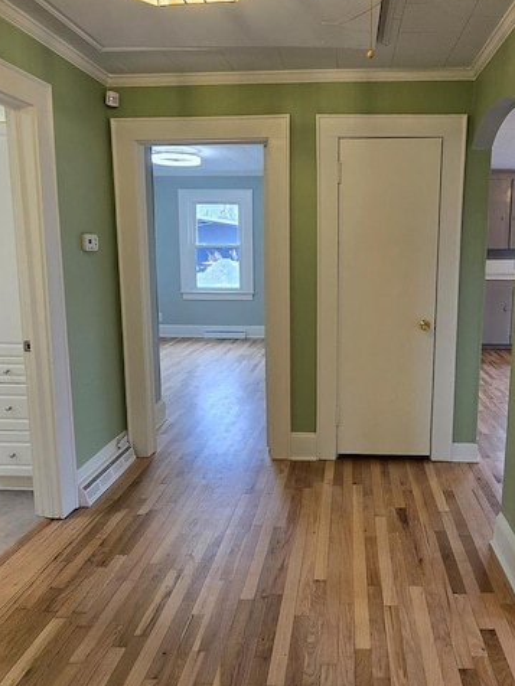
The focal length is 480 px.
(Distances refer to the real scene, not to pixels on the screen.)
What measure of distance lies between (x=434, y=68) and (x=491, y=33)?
0.51m

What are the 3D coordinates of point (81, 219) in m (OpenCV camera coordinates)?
(-0.95, -0.70, 2.83)

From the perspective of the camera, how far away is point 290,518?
2602 millimetres

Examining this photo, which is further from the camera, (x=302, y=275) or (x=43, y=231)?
(x=302, y=275)

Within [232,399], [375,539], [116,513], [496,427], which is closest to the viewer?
[375,539]

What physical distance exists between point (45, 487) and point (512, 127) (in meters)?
4.59

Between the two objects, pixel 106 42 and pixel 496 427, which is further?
pixel 496 427

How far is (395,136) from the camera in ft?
8.94

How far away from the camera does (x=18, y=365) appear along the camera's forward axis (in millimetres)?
2989

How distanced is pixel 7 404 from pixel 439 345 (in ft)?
8.47

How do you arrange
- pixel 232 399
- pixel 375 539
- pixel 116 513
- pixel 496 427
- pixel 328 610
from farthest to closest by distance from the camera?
1. pixel 232 399
2. pixel 496 427
3. pixel 116 513
4. pixel 375 539
5. pixel 328 610

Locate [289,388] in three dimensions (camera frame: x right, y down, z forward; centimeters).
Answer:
(24, 29, 319)

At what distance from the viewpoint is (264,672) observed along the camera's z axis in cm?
170

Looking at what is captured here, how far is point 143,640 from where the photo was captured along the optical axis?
1.91 meters

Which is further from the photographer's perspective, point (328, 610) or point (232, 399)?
point (232, 399)

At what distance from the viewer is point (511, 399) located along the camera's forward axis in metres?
2.09

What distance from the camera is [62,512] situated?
9.14ft

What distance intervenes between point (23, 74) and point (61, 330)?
1.21 meters

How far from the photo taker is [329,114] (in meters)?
2.79

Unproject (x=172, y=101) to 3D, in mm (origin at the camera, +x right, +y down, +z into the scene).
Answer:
(-490, -1488, 2959)

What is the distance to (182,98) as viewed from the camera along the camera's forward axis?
2.94 m

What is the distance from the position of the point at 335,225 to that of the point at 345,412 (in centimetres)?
123

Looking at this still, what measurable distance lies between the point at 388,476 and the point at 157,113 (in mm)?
2675
